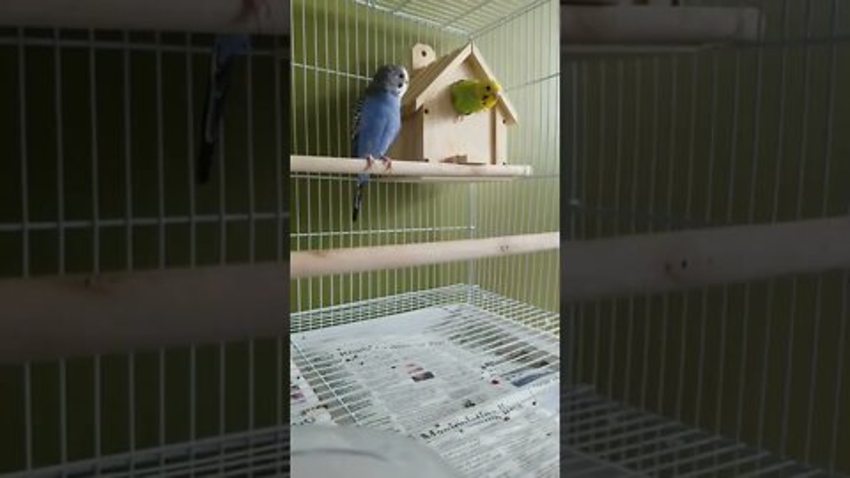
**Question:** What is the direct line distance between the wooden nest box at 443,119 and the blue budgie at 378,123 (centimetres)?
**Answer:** 8.0

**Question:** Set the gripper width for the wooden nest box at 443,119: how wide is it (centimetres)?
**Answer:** 13.9

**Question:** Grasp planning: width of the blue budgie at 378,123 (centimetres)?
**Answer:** 5.0

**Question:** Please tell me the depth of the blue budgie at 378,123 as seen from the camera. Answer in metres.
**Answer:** 0.876

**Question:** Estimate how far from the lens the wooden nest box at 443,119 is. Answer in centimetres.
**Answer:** 91.6

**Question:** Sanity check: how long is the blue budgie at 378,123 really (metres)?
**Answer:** 0.165

